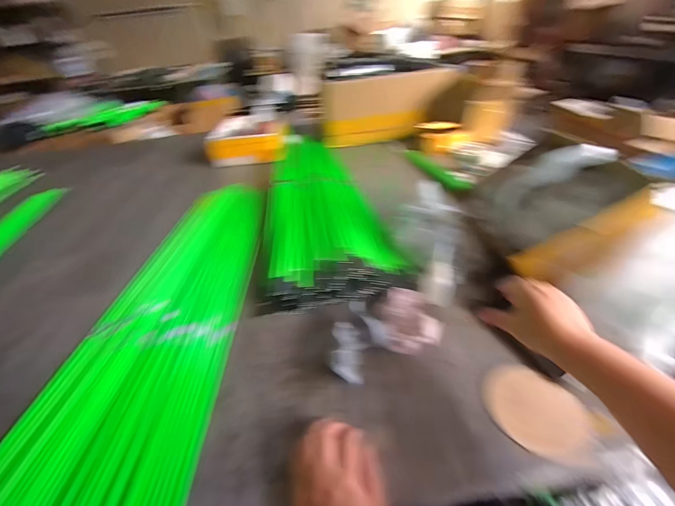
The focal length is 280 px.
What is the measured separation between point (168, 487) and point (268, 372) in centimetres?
16.5

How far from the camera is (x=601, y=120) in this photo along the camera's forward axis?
5.792 feet

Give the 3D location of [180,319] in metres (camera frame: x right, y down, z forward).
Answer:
(-0.286, 0.121, 0.516)

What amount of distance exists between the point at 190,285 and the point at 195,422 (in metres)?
0.282

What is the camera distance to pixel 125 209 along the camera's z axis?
3.243ft

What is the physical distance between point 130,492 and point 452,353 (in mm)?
438

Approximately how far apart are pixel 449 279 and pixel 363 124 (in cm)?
82.5

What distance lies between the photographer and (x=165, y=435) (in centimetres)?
37.5

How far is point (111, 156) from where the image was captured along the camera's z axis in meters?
1.131

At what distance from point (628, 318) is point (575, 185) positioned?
22.7 centimetres

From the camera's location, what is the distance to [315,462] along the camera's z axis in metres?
0.302

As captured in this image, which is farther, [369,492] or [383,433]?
[383,433]

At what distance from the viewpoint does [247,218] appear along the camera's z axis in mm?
757

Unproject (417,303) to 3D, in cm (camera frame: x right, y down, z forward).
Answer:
(13.4, 8.4, 47.5)

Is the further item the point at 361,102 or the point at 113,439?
the point at 361,102

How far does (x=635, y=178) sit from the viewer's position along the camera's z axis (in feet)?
1.253

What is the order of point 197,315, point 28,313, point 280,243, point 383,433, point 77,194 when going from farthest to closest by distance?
point 77,194 → point 28,313 → point 280,243 → point 197,315 → point 383,433

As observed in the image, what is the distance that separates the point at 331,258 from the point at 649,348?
467 millimetres

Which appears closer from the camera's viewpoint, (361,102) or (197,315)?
(197,315)

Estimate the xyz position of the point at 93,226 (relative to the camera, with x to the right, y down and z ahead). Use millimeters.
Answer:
(-764, -84, 889)

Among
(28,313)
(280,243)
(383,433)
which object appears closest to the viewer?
(383,433)

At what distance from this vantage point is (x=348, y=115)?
110.2cm

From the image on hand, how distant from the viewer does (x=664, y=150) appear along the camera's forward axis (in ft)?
4.847
